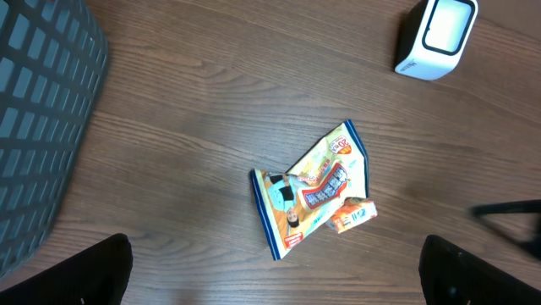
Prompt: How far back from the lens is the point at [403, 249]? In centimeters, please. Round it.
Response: 50

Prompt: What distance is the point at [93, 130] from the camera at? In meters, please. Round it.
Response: 0.42

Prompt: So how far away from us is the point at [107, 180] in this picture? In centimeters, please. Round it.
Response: 42

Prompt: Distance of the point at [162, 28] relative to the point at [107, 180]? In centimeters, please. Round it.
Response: 25

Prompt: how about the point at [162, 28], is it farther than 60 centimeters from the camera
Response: Nope.

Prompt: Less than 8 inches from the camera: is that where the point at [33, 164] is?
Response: Nope.

